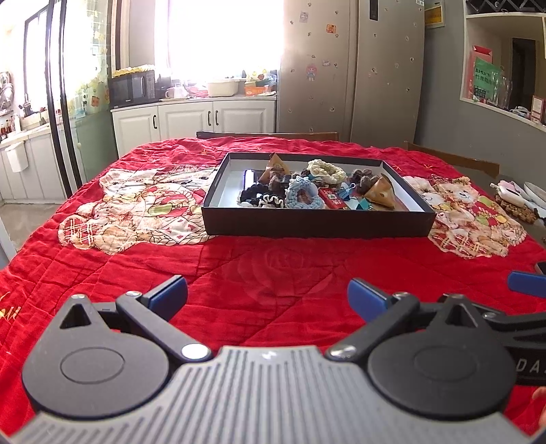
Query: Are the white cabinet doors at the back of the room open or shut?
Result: The white cabinet doors are shut.
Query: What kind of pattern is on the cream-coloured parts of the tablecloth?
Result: A floral pattern
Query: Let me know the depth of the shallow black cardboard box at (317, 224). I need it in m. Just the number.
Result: 0.307
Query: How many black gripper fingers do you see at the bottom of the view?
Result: Two gripper fingers
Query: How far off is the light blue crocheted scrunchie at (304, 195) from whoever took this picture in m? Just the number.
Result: 0.383
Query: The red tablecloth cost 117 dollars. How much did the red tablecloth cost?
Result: The red tablecloth cost 117 dollars.
